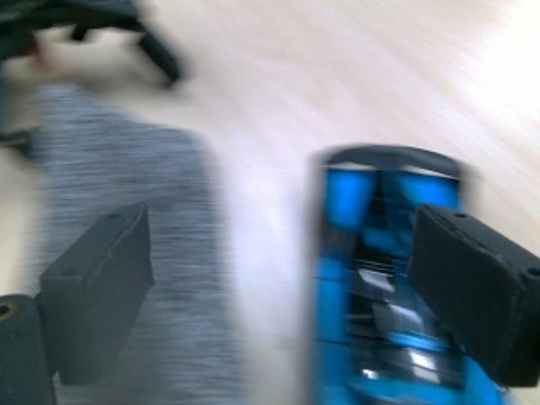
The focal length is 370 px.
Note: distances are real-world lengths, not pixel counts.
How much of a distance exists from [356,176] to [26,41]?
19.0 cm

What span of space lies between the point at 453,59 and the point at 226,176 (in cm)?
18.4

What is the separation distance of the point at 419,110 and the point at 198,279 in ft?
0.57

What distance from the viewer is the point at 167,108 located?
9.36 inches

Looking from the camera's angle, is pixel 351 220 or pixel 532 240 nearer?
pixel 351 220

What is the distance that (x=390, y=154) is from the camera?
17.2cm

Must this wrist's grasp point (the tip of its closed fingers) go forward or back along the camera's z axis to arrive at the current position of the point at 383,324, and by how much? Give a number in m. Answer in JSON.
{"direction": "forward", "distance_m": 0.022}

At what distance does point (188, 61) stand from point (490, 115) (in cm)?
20.4

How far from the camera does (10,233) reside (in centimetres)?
18.4

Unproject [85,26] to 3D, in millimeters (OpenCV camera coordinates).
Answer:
(-108, -103, 207)

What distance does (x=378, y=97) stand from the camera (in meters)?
0.24

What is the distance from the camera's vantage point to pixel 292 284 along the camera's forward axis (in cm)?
16.9

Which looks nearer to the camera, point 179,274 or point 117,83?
point 179,274

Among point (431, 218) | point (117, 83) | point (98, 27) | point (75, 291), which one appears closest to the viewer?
point (75, 291)

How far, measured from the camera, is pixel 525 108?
0.23 metres

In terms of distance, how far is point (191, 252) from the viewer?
0.16 metres

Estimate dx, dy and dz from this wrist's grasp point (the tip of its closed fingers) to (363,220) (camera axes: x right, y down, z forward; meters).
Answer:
(0.037, 0.001, 0.045)

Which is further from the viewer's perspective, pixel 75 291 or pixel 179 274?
pixel 179 274

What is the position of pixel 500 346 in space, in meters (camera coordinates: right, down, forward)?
(0.044, 0.028, 0.072)

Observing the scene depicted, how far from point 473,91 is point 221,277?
20.3 centimetres

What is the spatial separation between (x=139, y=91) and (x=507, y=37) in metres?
0.27

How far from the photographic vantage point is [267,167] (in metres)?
0.21

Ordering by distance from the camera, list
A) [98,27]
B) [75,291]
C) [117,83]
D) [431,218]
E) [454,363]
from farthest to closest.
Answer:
[117,83] → [98,27] → [454,363] → [431,218] → [75,291]

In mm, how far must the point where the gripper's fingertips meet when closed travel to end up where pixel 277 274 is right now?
65

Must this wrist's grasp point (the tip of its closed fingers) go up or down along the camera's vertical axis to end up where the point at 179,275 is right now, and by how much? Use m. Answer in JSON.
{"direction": "down", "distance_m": 0.024}

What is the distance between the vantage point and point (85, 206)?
5.69 inches

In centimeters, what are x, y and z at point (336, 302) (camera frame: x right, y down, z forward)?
(2.5, 3.8, 14.1)
